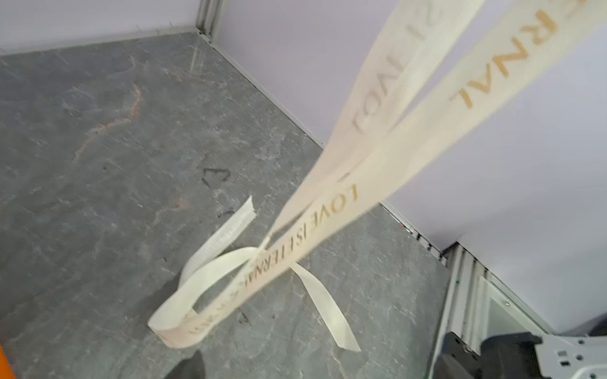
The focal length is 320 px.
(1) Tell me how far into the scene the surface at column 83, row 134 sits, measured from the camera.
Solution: 42.2cm
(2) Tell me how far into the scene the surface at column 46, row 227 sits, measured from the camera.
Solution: 33.8cm
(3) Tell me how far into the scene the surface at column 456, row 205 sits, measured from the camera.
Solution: 64.1cm
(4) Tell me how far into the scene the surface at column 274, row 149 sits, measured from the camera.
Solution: 57.6cm
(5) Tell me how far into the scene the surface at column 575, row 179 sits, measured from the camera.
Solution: 52.4cm
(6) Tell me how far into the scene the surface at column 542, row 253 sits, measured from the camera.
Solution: 60.0cm
